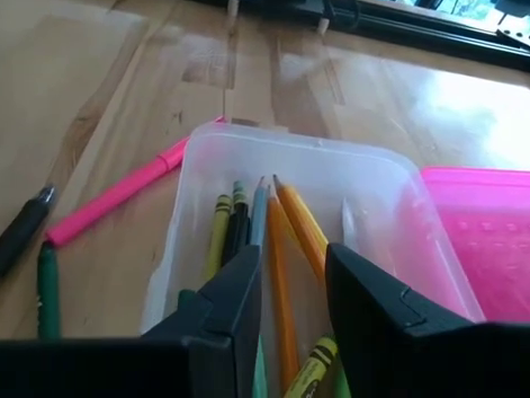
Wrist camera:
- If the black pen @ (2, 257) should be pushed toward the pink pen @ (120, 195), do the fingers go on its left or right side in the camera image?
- Left
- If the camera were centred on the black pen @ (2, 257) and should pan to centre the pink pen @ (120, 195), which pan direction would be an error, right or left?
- Left
